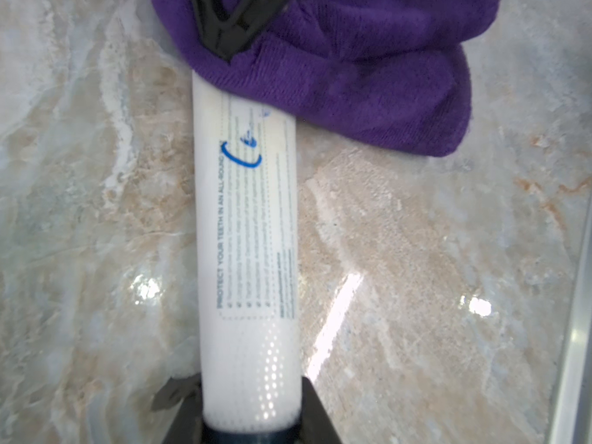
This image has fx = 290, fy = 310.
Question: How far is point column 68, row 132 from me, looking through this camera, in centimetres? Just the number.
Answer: 10.0

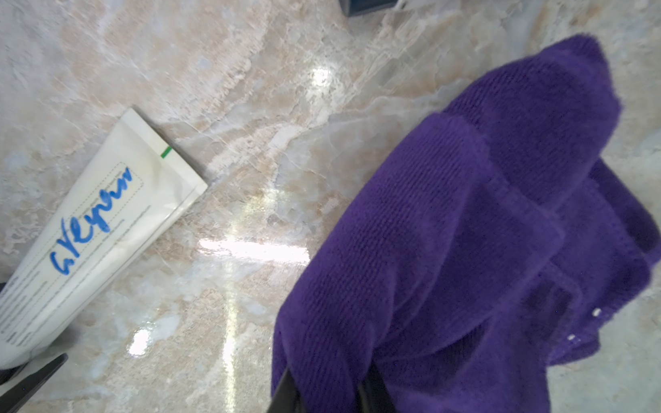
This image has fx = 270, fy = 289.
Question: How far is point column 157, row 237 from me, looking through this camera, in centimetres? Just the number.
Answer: 15.3

